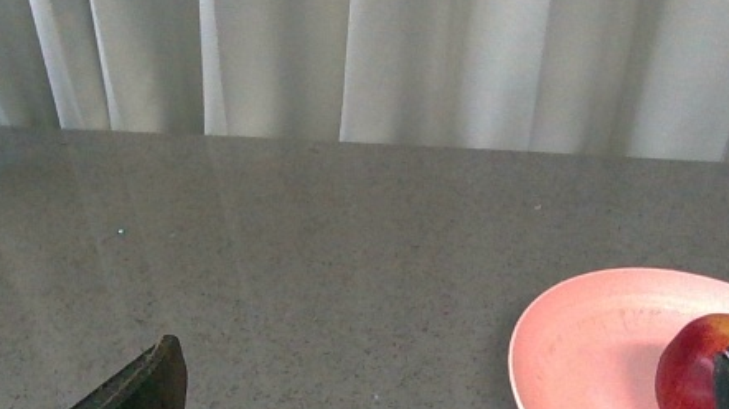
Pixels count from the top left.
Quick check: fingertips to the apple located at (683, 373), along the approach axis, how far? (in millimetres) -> 194 mm
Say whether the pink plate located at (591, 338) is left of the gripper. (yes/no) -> No
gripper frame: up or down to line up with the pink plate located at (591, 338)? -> Down
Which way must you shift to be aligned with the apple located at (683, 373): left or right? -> Right
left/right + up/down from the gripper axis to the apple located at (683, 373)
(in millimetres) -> Right: 157 mm; down: 182 mm
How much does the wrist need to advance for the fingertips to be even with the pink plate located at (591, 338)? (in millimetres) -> 280 mm
